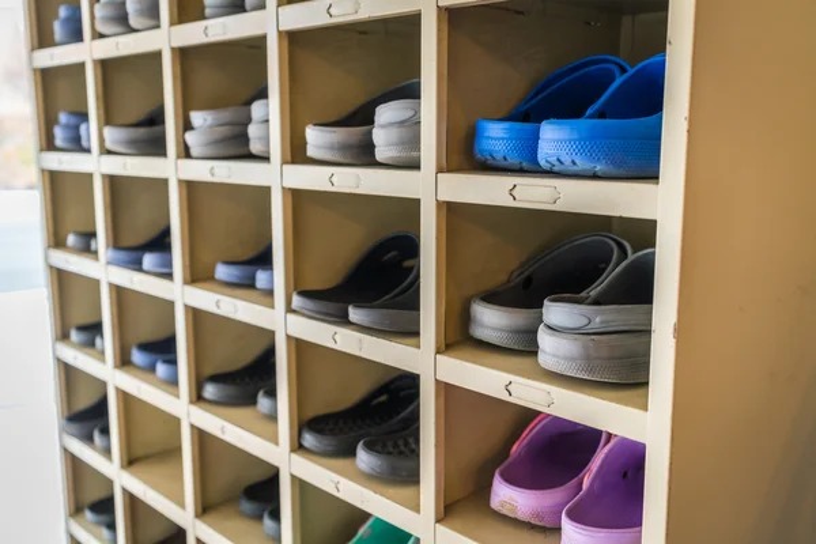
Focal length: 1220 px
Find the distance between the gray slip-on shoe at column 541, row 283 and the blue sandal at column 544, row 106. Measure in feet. 0.7
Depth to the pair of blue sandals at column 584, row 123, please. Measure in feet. 3.9
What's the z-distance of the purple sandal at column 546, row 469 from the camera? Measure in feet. 4.6
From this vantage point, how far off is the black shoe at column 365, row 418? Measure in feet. 5.2
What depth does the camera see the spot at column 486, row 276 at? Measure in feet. 4.5
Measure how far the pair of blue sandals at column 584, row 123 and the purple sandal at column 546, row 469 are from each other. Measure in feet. 1.4
